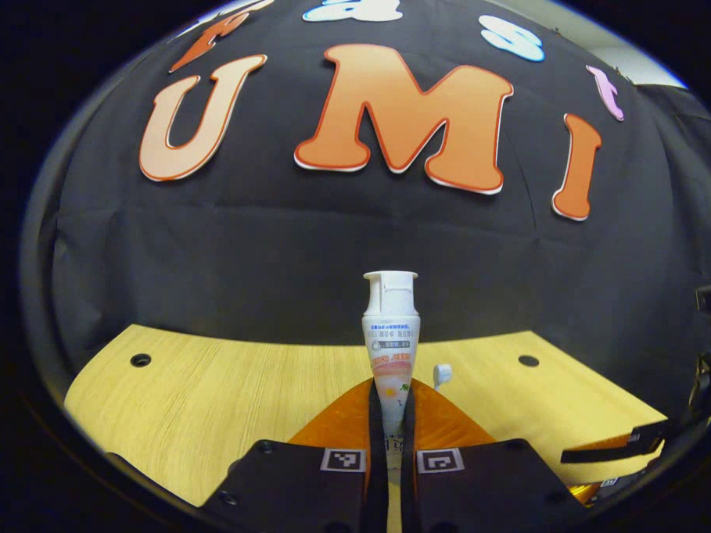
> How much distance separates the camera from the white toothpaste tube @ (x=391, y=339)? In cm, please.
11.2 centimeters
> How much distance separates the camera from the point at (x=553, y=238)? In cm, please.
47.2 centimeters
> How much distance separates the camera from the point at (x=378, y=366)? In cm, please.
11.2 centimeters
> How much distance separates the camera from the point at (x=271, y=202)? In cm, please.
40.5 centimeters
> How much distance separates the camera from the point at (x=492, y=448)? In cm, please.
5.4 centimeters
> How much distance separates the camera from the point at (x=487, y=234)? In cm, please.
46.0 centimeters
